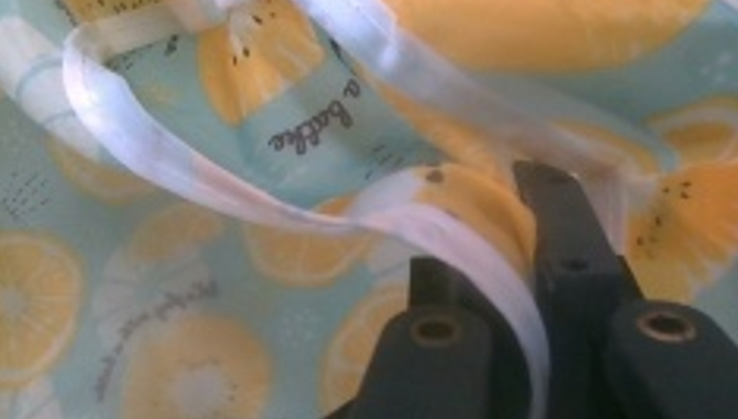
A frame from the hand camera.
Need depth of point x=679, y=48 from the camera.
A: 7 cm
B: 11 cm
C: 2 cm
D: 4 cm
B
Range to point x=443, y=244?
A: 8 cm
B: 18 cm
A
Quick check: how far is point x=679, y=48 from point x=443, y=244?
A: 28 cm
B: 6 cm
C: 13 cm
B
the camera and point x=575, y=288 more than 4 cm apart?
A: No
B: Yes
B
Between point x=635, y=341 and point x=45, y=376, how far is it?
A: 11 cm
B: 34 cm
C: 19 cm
C
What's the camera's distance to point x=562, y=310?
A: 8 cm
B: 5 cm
A
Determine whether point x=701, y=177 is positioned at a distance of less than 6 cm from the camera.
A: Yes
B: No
B
